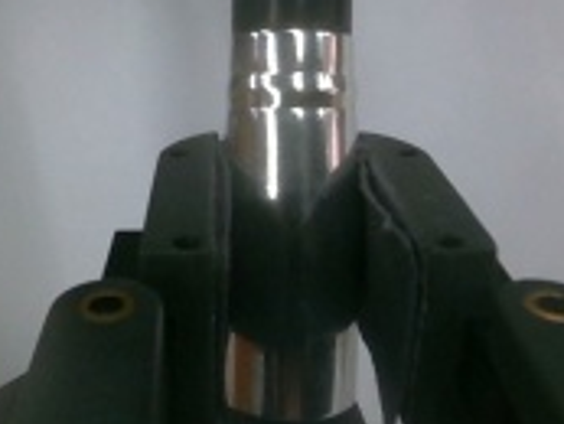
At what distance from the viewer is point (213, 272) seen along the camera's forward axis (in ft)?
0.23

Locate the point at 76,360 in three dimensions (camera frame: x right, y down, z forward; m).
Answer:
(-0.018, 0.013, 0.060)

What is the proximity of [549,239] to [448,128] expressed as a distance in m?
0.04

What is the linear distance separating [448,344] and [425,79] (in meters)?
0.16

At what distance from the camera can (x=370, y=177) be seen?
8.8cm

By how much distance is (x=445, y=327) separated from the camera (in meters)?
0.08

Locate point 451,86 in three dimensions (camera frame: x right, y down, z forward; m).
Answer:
(0.051, -0.039, 0.219)

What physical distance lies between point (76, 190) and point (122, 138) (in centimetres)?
2.2

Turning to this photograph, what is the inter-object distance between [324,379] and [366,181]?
0.03 m

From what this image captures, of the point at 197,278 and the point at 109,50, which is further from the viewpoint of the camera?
the point at 109,50

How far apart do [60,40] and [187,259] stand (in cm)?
19.6

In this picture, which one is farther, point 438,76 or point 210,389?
point 438,76

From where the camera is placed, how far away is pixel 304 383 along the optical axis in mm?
90

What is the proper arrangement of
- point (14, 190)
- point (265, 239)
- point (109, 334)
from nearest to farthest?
point (109, 334)
point (265, 239)
point (14, 190)

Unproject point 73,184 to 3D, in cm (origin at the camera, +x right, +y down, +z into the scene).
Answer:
(-6.5, -0.9, 21.8)

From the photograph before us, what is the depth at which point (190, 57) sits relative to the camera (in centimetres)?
23.3

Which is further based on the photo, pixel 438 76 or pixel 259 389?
pixel 438 76

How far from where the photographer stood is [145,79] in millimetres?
231

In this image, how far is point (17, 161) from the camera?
0.731ft

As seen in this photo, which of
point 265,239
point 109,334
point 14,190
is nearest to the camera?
point 109,334

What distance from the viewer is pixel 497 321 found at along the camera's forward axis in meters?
0.07

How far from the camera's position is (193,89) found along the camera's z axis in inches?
8.97
